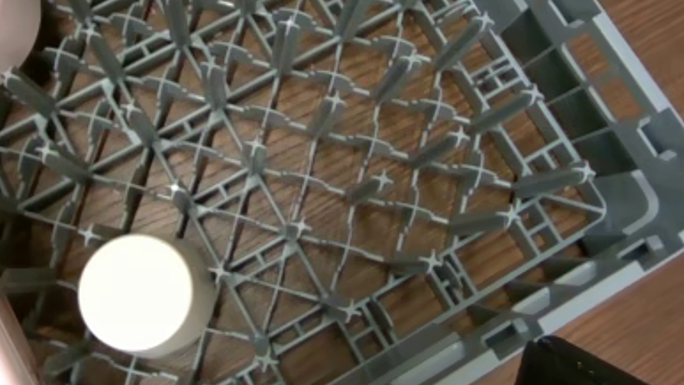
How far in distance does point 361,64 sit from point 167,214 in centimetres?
17.9

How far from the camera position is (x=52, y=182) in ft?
1.24

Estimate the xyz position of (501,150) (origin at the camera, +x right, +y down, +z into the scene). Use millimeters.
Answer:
(111, -30, 431)

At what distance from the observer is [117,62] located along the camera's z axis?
0.37 meters

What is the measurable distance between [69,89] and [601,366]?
392 millimetres

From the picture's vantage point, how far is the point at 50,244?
375 mm

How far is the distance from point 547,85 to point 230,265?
0.833ft

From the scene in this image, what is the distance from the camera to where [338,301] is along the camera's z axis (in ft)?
1.28

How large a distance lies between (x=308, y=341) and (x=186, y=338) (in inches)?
4.47

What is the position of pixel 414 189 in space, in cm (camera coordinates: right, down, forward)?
(4.8, -0.2, 41.1)

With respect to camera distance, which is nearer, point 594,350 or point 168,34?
point 168,34

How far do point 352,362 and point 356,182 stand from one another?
0.12 meters

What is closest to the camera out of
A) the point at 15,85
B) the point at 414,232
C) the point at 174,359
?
the point at 15,85

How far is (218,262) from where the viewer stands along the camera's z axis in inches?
15.24

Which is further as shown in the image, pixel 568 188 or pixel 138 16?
pixel 568 188

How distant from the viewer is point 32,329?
357 millimetres

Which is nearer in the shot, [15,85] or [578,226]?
[15,85]

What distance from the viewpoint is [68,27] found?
389mm

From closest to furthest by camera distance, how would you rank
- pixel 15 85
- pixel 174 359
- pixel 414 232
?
pixel 15 85 < pixel 174 359 < pixel 414 232

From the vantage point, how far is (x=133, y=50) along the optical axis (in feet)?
1.28

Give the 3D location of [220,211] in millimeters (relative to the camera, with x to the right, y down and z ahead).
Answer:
(-84, 13, 389)

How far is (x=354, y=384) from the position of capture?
384mm

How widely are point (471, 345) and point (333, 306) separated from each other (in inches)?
3.51
